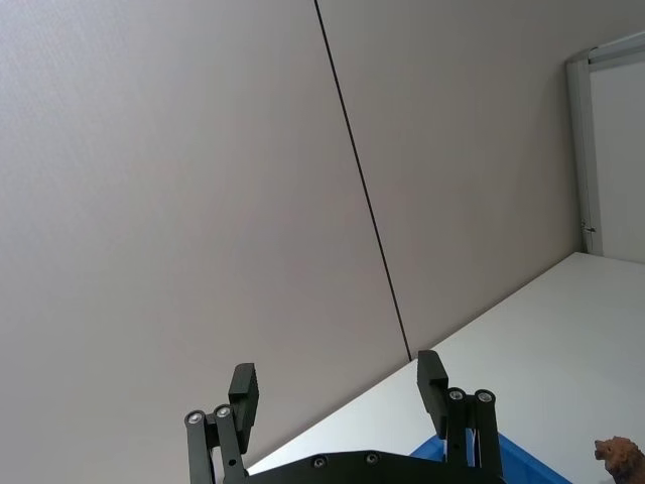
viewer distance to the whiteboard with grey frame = 60.0 cm
